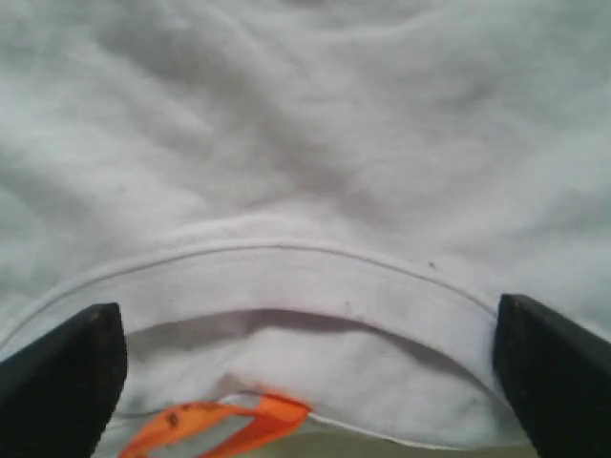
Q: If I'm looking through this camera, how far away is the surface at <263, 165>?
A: 5.4 inches from the camera.
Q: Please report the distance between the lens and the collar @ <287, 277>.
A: 5.4 inches, roughly.
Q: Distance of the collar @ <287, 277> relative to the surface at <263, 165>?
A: Just about 1.3 inches.
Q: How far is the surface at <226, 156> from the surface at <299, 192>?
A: Close to 0.9 inches.
